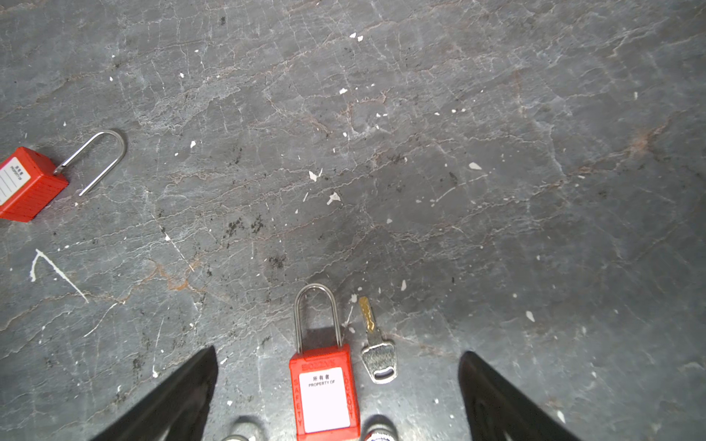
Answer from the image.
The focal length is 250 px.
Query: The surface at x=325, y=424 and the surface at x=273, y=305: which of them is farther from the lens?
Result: surface at x=273, y=305
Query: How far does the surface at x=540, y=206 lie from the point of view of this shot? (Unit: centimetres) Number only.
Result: 18.2
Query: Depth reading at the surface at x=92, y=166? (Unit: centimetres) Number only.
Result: 22.2
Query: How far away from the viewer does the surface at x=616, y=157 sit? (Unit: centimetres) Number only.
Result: 18.4
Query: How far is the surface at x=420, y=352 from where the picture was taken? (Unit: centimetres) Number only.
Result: 17.0
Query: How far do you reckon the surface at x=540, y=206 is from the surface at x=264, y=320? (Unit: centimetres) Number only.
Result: 21.8
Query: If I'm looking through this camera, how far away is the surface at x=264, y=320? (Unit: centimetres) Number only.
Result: 18.3
